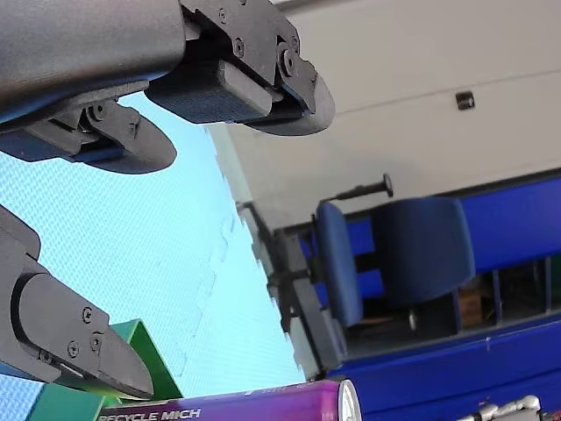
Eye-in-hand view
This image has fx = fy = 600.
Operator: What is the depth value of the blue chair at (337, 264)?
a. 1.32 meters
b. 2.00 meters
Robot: b
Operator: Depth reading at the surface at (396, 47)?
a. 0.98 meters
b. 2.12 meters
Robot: b
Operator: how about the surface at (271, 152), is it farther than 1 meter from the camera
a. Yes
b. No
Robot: a
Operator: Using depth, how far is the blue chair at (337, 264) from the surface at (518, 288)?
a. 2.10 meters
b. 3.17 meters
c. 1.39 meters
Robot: c
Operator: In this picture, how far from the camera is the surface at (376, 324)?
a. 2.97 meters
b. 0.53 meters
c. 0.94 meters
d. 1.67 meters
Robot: a
